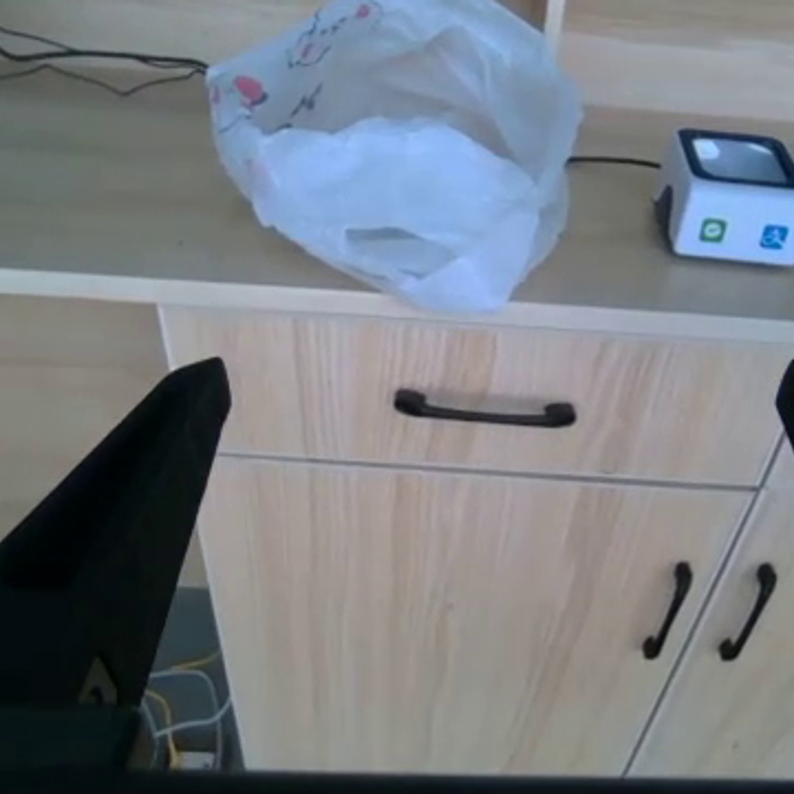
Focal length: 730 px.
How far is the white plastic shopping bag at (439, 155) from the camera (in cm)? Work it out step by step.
Actual size ≈ 21.9 cm
Opposite edges: (221, 155), (567, 155)
Size in pixels = 567 − 221 = 346 px
Distance from the camera = focal length × actual size ÷ size in pixels = 730 × 21.9 ÷ 346 = 46.2 cm
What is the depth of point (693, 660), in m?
0.708
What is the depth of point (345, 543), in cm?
61.5
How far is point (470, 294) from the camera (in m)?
0.435
